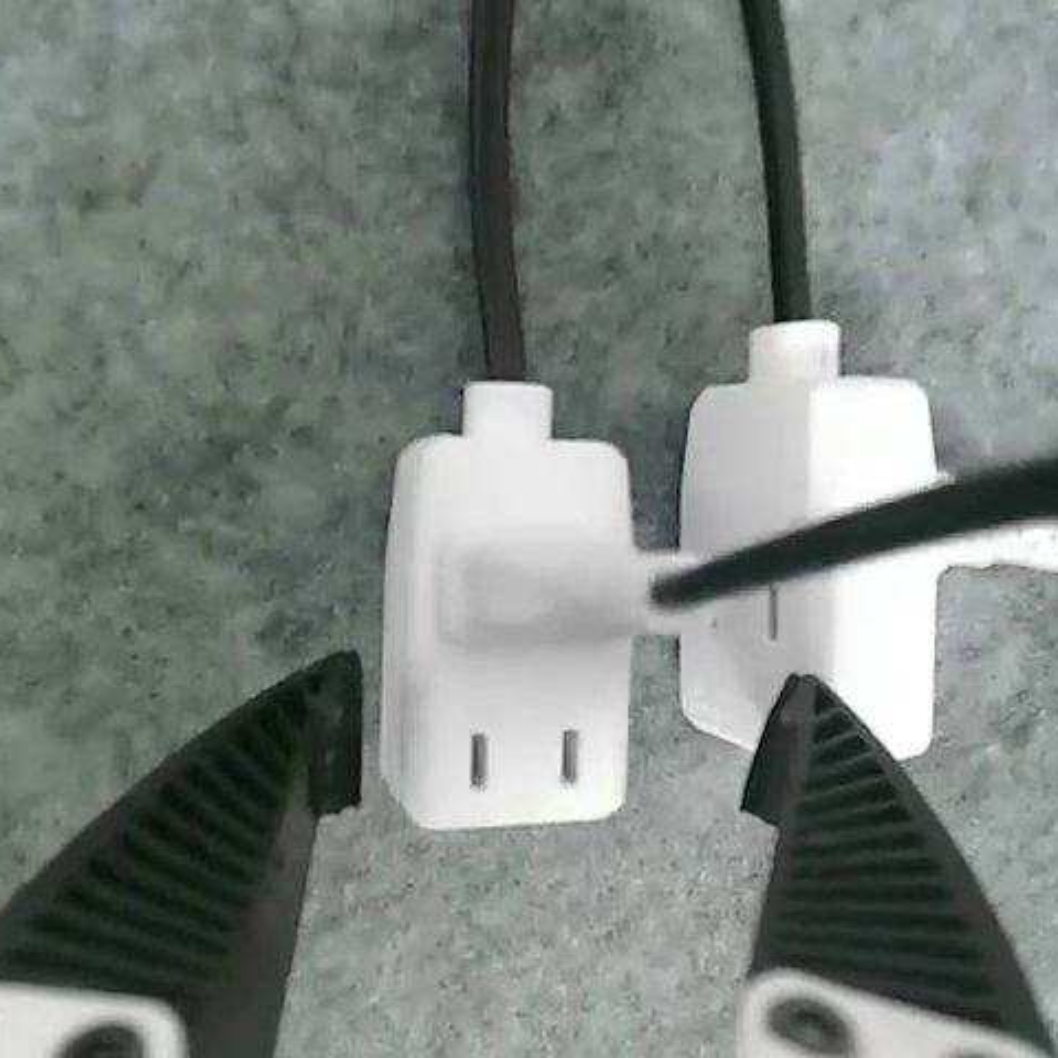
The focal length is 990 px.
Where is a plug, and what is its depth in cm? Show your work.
Pixel: (505, 682)
Edges: (503, 825), (517, 385)
Apparent size = √((517 - 503)² + (825 - 385)²) = 440 px
Physical size ≈ 5.8 cm
Distance from the camera = focal length · physical size / apparent size = 990 · 5.8 / 440 = 13.1 cm
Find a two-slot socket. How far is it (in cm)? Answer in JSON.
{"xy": [569, 737], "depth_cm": 13.2}
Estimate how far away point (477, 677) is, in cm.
12.7
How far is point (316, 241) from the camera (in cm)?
13.4
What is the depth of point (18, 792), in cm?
13.7
